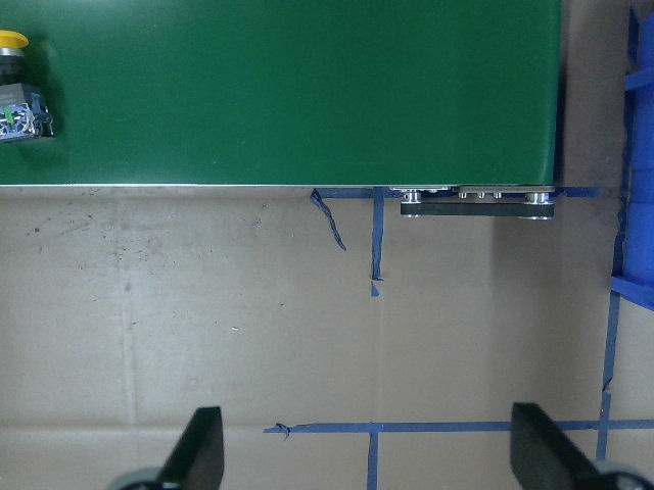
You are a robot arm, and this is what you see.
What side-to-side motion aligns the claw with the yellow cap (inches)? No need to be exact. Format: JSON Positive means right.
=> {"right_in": -10}
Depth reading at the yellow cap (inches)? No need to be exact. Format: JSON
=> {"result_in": 14}
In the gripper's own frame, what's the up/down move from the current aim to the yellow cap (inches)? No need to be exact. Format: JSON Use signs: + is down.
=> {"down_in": -8}
